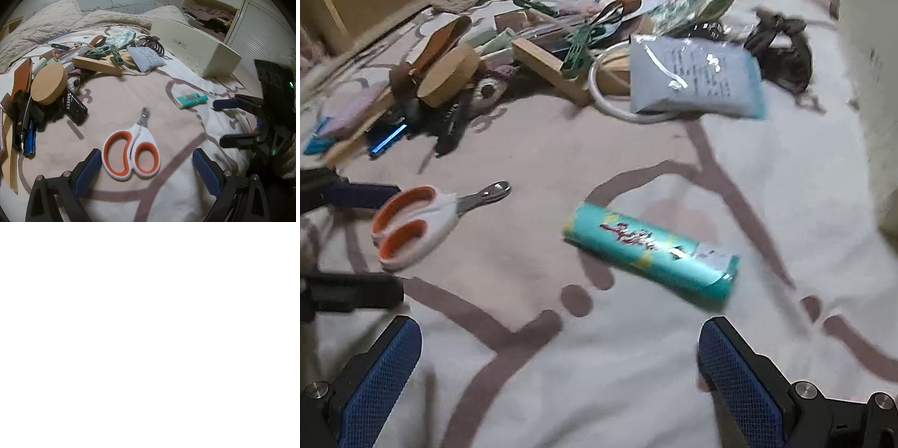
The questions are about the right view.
gripper opening for the teal packet at (652, 250):
2.3 centimetres
the teal packet at (652, 250) or the clippers at (419, 226) nearer camera:
The teal packet
